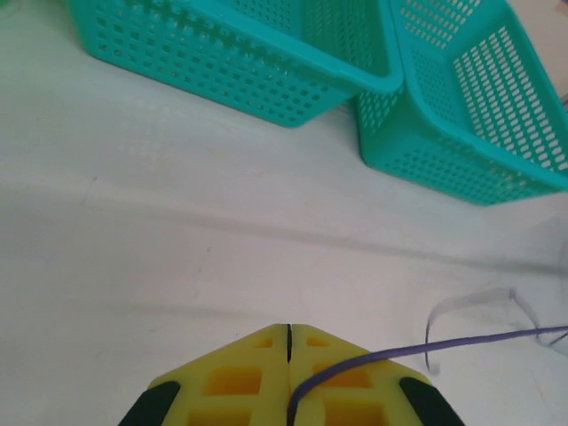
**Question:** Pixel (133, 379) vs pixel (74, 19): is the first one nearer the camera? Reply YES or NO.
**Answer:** YES.

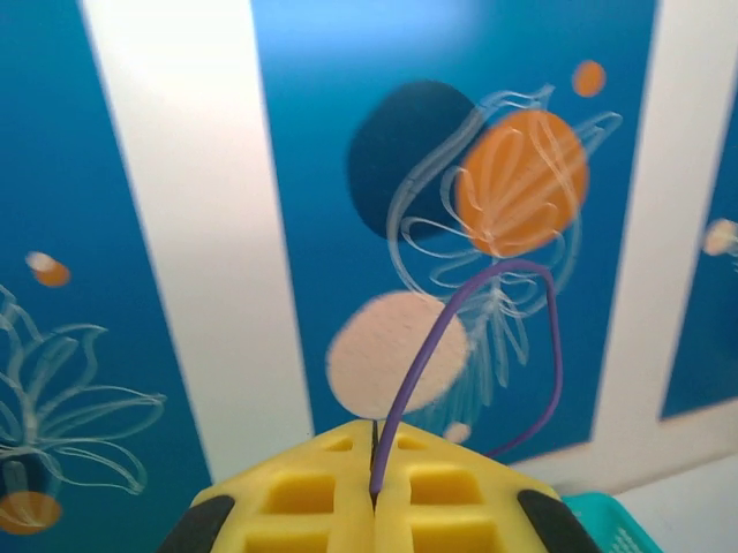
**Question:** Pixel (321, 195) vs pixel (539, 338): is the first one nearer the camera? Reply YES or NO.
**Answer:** YES.

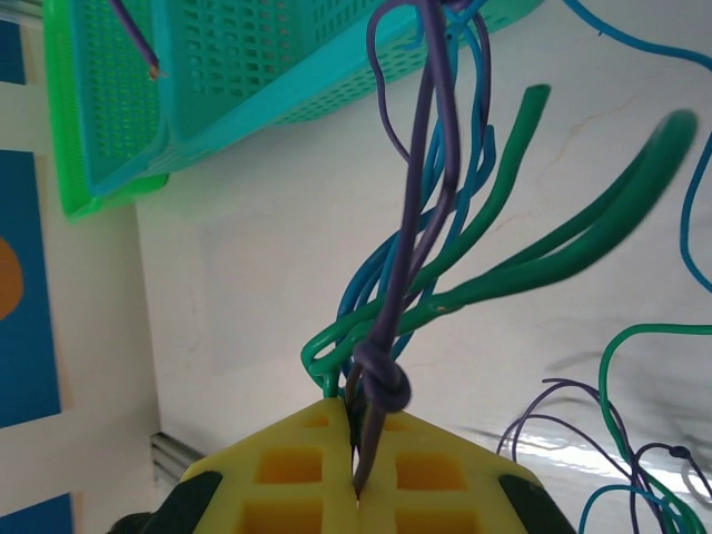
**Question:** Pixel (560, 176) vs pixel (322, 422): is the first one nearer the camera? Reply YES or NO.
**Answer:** NO.

